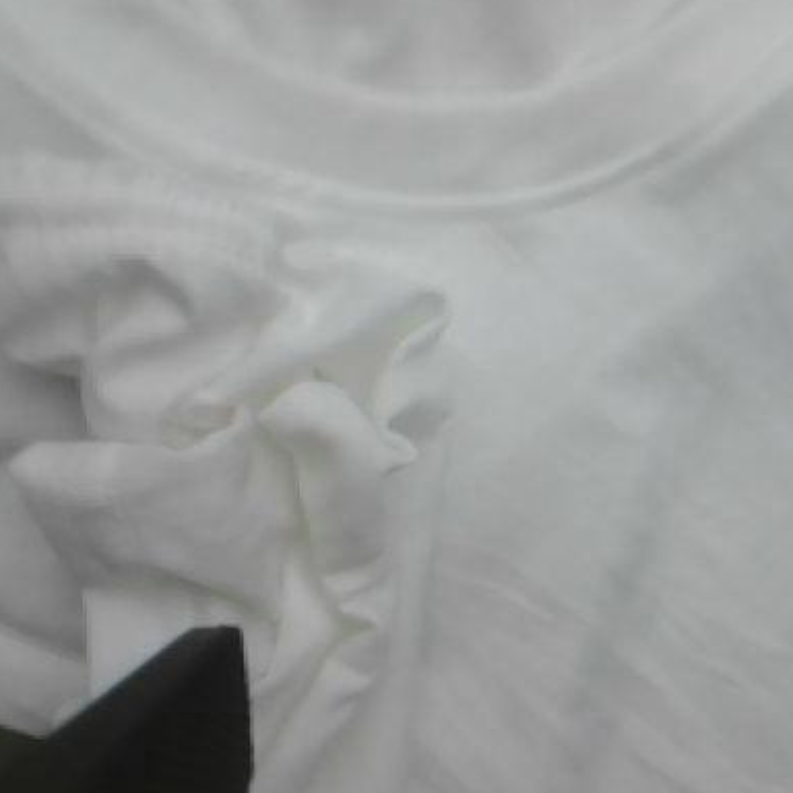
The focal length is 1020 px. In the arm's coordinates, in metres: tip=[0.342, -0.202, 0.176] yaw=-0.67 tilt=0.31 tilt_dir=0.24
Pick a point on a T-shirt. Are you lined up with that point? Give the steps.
T-shirt: pixel (769, 399)
Spot straight below the gripper: (452, 532)
Offset right in the image ≈ 0.070 m
Offset up in the image ≈ 0.024 m
Image right, in the arm's axes = (cos(yaw), sin(yaw)) = (cos(-0.67), sin(-0.67)) = (0.784, -0.621)
Image up, in the arm's axes = (-sin(yaw), cos(yaw)) = (0.621, 0.784)
Move = offset right × image right + offset up × image up = 0.070 × (0.784, -0.621) + 0.024 × (0.621, 0.784) = (0.070, -0.025) m
Target = tip + move = (0.342, -0.202) + (0.070, -0.025) = (0.412, -0.227) m
Length of the move = √(0.070² + (-0.025)²) = 0.074 m
Lined up (within 0.02 m)? 0.074 ≥ 0.02, so no
